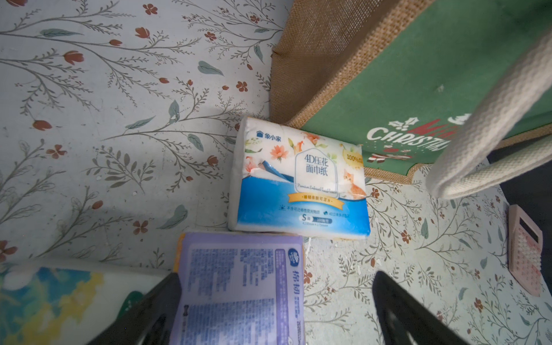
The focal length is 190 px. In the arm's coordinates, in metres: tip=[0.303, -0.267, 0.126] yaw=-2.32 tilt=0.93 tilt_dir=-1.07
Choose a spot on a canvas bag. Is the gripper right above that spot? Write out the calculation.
Canvas bag: at (386, 72)
Spot straight below the gripper: (248, 274)
Error right in the image: about 0.059 m
Error up in the image: about 0.112 m
Image right, in the arm's axes = (cos(yaw), sin(yaw)) = (cos(-2.32), sin(-2.32)) = (-0.681, -0.732)
Image up, in the arm's axes = (-sin(yaw), cos(yaw)) = (0.732, -0.681)
Move = error right * image right + error up * image up = 0.059 * (-0.681, -0.732) + 0.112 * (0.732, -0.681) = (0.042, -0.119) m
New position = tip + move = (0.303, -0.267) + (0.042, -0.119) = (0.345, -0.386) m
Length of the move = sqrt(0.042^2 + (-0.119)^2) = 0.126 m
Lined up (within 0.02 m)? 0.126 >= 0.02, so no
